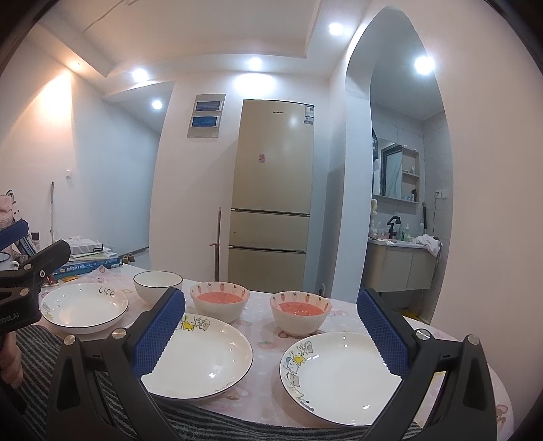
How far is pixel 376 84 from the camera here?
4.912 feet

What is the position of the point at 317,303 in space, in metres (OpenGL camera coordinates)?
(0.098, -0.161, -0.421)

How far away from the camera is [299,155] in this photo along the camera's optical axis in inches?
52.43

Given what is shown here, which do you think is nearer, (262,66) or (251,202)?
(251,202)

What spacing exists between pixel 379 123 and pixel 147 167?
12.376 ft

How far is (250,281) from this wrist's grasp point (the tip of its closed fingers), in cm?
129.3

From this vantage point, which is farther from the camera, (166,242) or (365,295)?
(166,242)

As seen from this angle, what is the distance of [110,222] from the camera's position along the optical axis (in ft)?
8.084

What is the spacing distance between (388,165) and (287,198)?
1.316 meters

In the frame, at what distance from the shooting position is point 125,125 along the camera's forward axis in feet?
7.816

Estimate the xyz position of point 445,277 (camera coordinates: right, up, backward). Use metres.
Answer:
(0.533, -0.151, -0.460)

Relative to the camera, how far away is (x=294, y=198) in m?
1.348

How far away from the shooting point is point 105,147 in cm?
209.7

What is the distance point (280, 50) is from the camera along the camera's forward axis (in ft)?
4.671

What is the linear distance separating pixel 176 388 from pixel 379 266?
1608 millimetres

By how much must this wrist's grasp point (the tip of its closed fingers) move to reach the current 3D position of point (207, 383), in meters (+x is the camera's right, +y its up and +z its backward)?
(-0.080, -0.157, -0.069)

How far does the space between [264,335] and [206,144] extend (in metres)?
1.856

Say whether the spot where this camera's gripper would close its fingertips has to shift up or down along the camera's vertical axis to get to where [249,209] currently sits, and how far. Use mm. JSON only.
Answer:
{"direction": "up", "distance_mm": 164}

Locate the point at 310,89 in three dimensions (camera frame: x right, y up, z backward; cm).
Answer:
(40.3, 144.1, -178.7)

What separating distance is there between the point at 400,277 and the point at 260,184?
1360 mm

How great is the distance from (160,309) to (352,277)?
1.588 m

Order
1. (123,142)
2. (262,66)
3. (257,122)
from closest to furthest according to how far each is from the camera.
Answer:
(257,122), (262,66), (123,142)

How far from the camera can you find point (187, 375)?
0.207 m

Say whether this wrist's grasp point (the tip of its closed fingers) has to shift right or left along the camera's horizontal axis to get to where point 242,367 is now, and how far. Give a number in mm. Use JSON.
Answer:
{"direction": "left", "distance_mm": 37}

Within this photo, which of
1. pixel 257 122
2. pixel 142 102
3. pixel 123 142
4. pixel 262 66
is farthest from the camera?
pixel 123 142

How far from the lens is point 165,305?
0.082 metres
